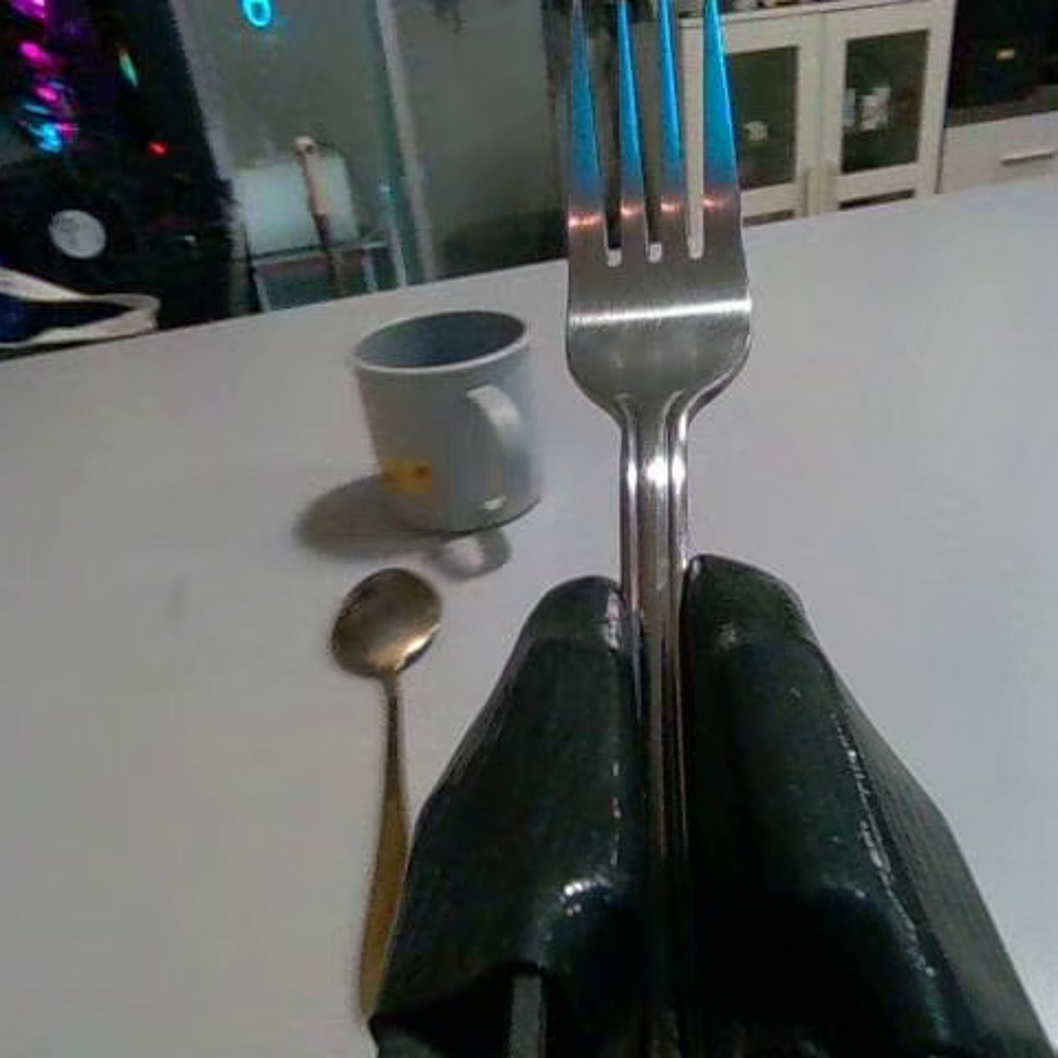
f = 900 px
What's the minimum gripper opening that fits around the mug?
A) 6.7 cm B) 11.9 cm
A
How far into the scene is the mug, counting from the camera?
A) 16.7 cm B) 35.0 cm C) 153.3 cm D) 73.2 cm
B
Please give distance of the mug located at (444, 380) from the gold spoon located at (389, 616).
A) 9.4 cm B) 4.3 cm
A
